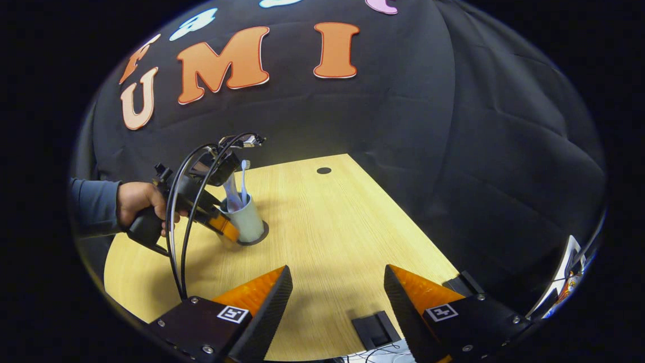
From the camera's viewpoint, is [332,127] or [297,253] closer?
[297,253]

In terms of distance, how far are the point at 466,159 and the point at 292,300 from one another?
743 mm

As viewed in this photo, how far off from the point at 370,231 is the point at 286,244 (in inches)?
7.66

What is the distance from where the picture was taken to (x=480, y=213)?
515mm

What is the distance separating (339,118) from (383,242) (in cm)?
53.1

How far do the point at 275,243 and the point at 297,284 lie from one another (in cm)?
12.5

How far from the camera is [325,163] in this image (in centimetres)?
71.2

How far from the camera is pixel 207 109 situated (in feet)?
1.754

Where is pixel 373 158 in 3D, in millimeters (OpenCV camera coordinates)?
(228, -119, 794)

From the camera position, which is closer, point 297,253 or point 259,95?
point 297,253

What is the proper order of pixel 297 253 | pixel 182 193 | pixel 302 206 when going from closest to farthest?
1. pixel 182 193
2. pixel 297 253
3. pixel 302 206

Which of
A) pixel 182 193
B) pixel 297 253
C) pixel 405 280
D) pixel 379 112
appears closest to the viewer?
pixel 405 280

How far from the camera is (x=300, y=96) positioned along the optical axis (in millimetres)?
585

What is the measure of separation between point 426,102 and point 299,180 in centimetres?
57.9

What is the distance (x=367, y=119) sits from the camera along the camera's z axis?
680 mm

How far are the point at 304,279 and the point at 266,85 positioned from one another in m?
0.659

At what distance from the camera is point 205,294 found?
0.783 ft

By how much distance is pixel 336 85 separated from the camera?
1.884ft

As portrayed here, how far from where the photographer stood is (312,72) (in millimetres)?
528

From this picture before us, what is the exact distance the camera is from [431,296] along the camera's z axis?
75mm

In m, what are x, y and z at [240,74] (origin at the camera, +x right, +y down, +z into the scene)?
(-0.291, -0.428, 0.482)

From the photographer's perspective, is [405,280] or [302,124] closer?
[405,280]

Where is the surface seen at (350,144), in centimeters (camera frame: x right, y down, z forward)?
(11.7, -17.8, 74.7)
